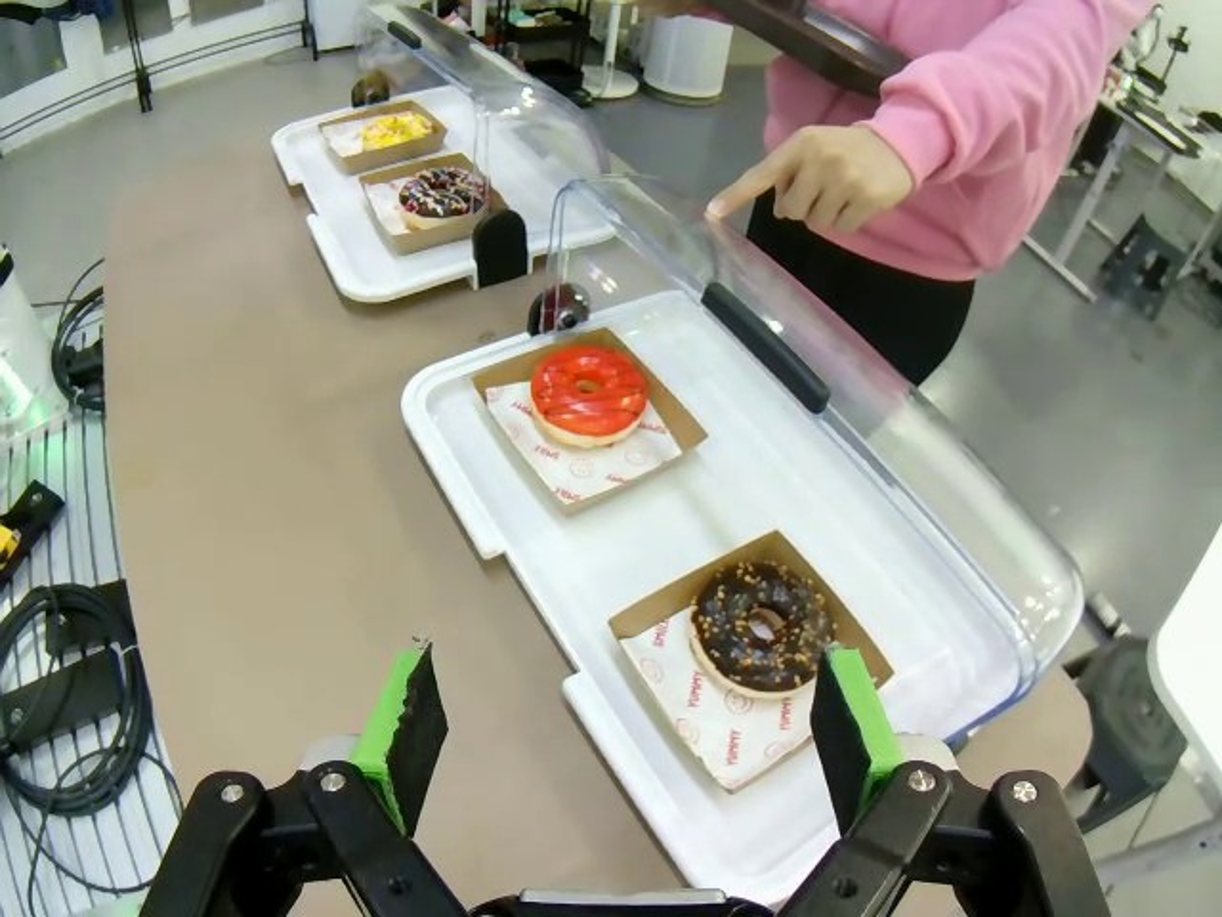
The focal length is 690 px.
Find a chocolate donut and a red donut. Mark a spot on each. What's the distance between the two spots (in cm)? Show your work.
Chocolate donut: at (762, 627), depth ≈ 42.8 cm
Red donut: at (589, 392), depth ≈ 52.4 cm
Offset in the image plane ≈ 19.6 cm
Depth offset = 52.4 - 42.8 = 9.6 cm
Straight-line distance = sqrt(offset in the image plane^2 + depth offset^2) = sqrt(19.6^2 + 9.6^2) = 21.8 cm
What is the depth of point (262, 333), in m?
0.59
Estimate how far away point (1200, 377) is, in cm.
236.7
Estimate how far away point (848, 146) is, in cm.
39.9
